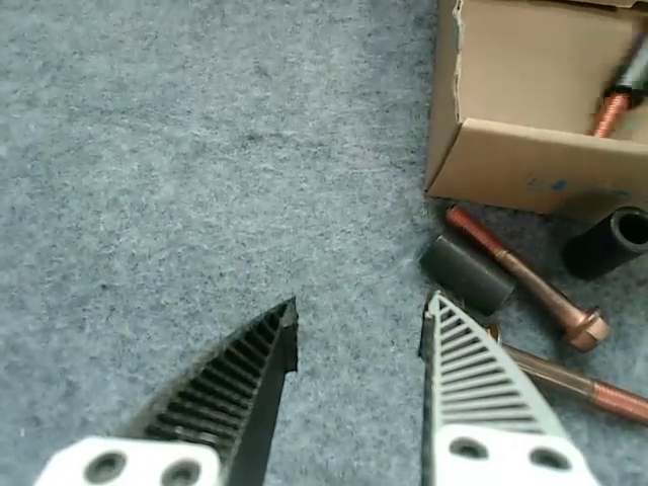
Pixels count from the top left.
**Question:** Work out how far the bench at <153, 152> is from the camera's viewpoint. Measure in cm. Return JSON.
**Answer:** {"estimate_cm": 20.7}

**Question:** which one closer to camera, point <498, 353> or point <598, 210>? Return JSON.
**Answer:** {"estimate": "point <498, 353>"}

**Question:** What is the distance between point <598, 210> and the bench at <153, 152>, measured point to point? Measure in cm. Return JSON.
**Answer:** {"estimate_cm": 19.1}

**Question:** At what distance from the camera does point <343, 222> appear? Measure in cm. Return JSON.
**Answer:** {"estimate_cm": 19.5}

**Question:** Estimate depth: the part-sleeved bolt at <632, 79>. Measure in cm. Return JSON.
**Answer:** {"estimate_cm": 20.9}

**Question:** camera to point <19, 205> distance pls
Measure in cm. Return JSON.
**Answer:** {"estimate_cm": 19.7}

